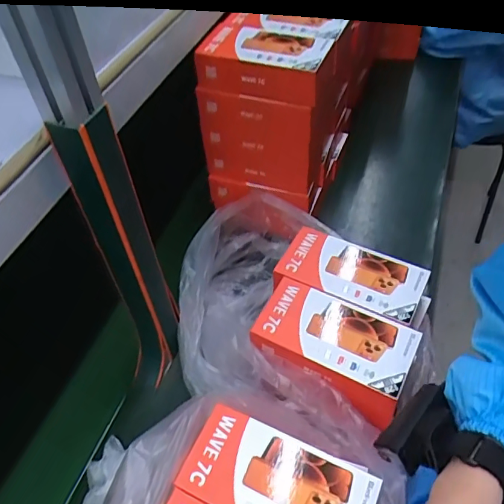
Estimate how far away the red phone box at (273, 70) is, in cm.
72.3
